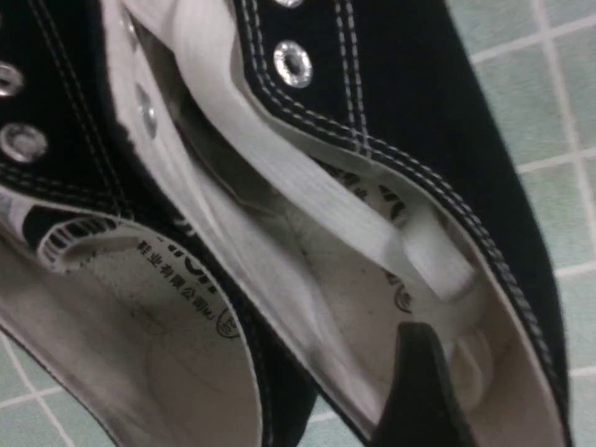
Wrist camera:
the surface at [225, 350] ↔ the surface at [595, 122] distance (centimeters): 15
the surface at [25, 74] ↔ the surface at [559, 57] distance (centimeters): 15
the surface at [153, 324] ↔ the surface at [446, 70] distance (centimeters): 14
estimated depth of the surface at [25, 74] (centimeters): 13
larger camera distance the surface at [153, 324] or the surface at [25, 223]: surface at [153, 324]
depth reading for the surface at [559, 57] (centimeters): 18
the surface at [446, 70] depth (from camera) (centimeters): 14
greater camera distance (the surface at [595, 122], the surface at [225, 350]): surface at [225, 350]
